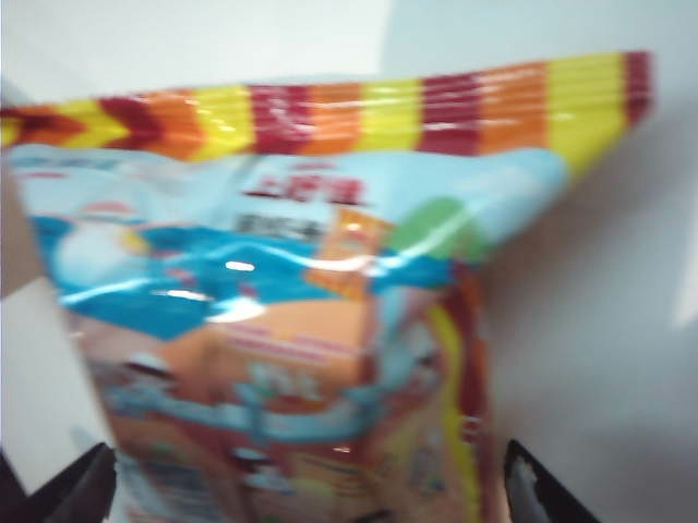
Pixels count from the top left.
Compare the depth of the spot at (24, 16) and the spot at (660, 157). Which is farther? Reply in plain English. Comparing the spot at (660, 157) and the spot at (24, 16), the more distant object is the spot at (24, 16).
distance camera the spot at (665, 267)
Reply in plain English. Seen from the camera, the spot at (665, 267) lies at a depth of 108 mm.
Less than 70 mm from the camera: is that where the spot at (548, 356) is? No.
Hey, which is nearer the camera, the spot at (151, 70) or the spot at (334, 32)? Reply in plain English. The spot at (151, 70) and the spot at (334, 32) differ in depth, and the closer of them is the spot at (334, 32).
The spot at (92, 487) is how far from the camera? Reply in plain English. The distance between the camera and the spot at (92, 487) comes out to 80 mm.
